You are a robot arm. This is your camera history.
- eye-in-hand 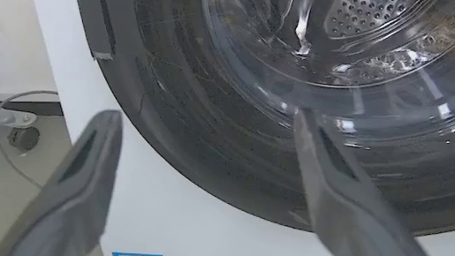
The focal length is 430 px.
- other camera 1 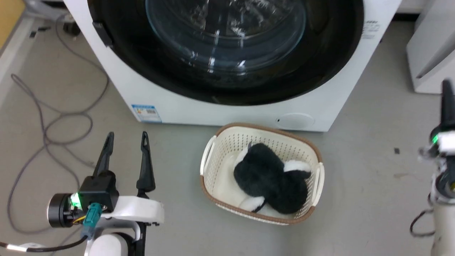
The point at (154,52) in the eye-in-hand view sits 37.2 cm from the camera.
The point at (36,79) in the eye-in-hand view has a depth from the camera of 105.4 cm.
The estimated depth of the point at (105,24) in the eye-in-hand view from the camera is 33.8 cm.
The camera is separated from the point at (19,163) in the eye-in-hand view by 96.6 cm.
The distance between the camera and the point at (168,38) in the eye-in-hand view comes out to 37.5 cm.
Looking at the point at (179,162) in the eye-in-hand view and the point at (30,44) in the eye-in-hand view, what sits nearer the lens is the point at (179,162) in the eye-in-hand view.
